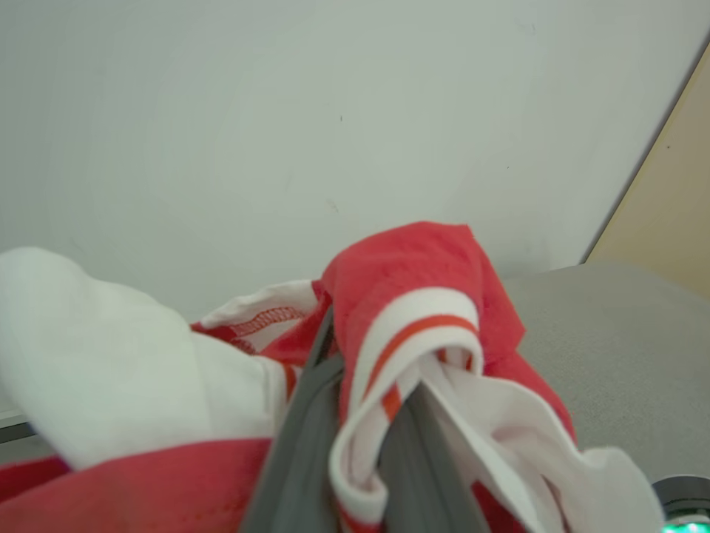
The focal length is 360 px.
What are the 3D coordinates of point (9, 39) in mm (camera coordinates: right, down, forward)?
(-378, -250, 374)

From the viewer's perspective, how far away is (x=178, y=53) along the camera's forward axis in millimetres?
472

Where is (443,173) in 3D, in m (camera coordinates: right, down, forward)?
(0.209, -0.219, 0.866)

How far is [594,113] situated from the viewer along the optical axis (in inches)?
43.25

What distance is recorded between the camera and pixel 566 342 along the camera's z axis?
0.632 metres

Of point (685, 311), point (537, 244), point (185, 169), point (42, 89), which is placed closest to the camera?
point (42, 89)

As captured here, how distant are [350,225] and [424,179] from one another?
0.210 m

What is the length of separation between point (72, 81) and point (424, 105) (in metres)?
0.584

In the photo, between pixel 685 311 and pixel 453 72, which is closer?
pixel 453 72

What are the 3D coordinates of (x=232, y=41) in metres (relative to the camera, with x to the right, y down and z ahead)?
(-0.169, -0.311, 0.501)

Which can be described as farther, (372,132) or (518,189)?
(518,189)

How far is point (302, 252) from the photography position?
2.455ft

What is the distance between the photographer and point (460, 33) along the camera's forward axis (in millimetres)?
703

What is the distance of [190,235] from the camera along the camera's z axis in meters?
0.598

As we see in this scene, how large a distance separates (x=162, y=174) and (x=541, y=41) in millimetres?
851

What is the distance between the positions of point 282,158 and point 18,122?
34.9 cm

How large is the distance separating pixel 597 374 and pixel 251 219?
2.081 feet

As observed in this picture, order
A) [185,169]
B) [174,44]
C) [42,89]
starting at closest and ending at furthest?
[42,89] < [174,44] < [185,169]

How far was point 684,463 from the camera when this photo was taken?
1.466 ft

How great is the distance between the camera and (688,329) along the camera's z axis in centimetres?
76.9

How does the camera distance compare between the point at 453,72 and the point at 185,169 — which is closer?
the point at 185,169

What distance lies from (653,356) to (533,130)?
2.050 feet

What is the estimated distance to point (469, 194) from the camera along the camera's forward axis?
961mm
